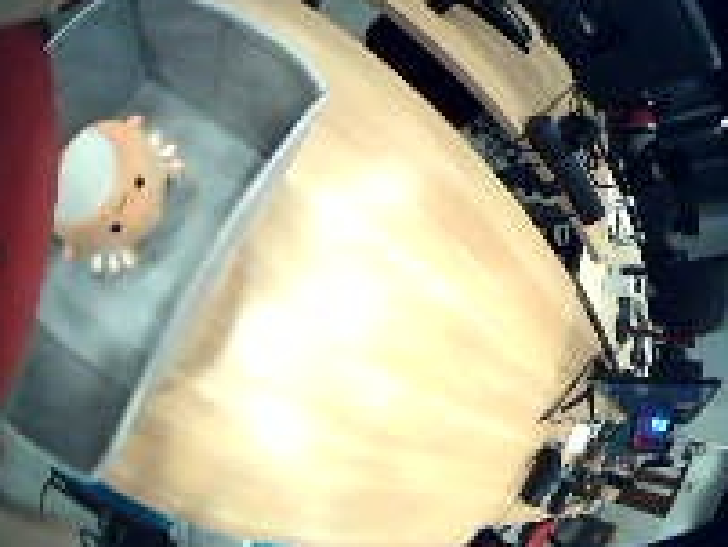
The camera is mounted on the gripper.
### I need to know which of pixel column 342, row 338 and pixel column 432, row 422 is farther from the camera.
Pixel column 432, row 422

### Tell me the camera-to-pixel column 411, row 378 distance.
15.7 inches

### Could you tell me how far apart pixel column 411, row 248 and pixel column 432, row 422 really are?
11.3 inches

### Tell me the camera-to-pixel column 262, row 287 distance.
12.1 inches

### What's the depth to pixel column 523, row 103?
18.2 inches

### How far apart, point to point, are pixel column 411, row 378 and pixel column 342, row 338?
5.2 inches

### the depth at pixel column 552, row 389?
26.6 inches

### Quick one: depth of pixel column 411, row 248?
15.7 inches

